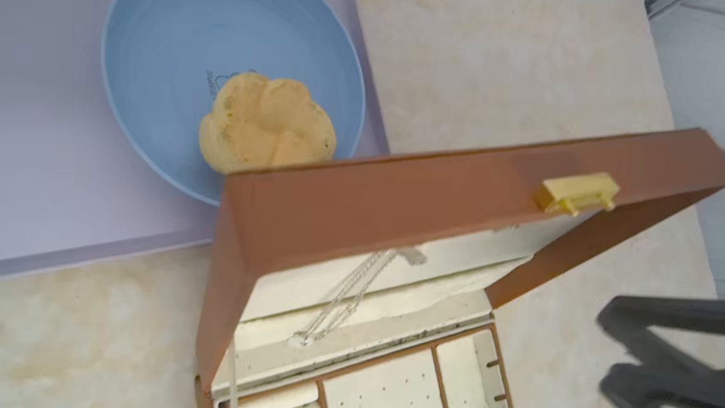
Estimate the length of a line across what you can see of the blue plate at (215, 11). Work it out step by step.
True size ≈ 19.3 cm
Edges: (111, 106), (341, 24)
Apparent size = √((341 - 111)² + (106 - 24)²) = 244 px
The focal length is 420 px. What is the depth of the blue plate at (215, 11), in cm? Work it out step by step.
Depth = focal length · true size / apparent size = 420 · 19.3 / 244 = 33.2 cm
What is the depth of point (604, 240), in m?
0.242
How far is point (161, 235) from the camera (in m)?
0.295
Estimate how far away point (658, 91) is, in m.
0.564
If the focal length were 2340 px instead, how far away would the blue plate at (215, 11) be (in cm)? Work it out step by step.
Depth = focal length · true size / apparent size = 2340 · 19.3 / 244 = 185.1 cm
